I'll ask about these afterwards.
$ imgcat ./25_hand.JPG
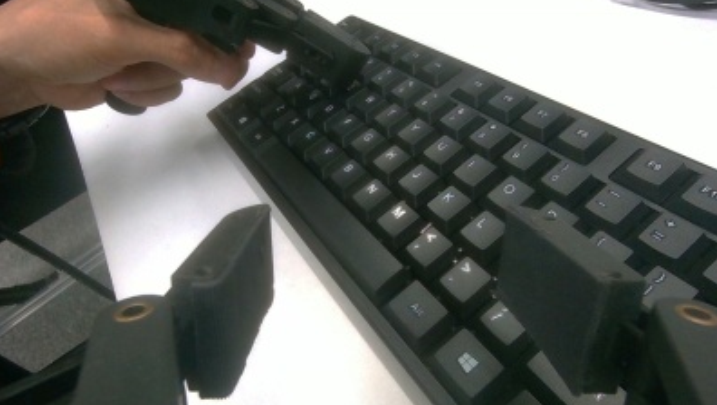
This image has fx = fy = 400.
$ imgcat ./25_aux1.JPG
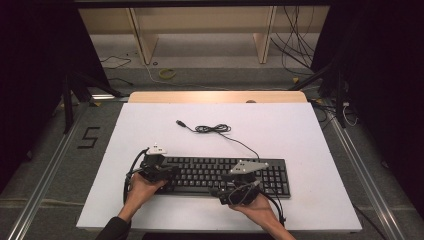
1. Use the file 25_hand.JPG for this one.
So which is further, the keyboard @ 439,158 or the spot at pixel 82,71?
The spot at pixel 82,71
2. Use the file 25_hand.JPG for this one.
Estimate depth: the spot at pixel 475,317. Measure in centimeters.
13.2 centimeters
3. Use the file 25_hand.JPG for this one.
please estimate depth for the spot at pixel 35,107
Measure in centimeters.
23.2 centimeters
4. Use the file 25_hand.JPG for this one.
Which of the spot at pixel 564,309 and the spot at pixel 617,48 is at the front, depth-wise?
The spot at pixel 564,309
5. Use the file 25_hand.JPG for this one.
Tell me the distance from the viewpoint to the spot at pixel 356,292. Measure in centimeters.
15.3 centimeters
